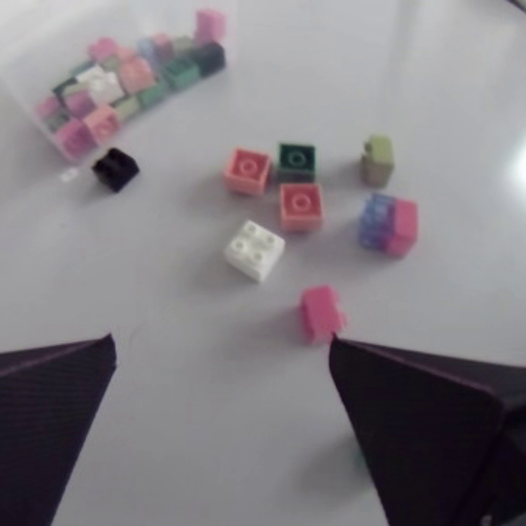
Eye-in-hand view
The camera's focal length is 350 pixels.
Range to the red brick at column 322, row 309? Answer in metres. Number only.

0.215

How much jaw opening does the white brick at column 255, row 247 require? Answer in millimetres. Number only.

36

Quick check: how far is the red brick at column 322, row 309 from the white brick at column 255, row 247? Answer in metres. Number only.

0.067

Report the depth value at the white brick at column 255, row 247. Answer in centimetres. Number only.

25.2

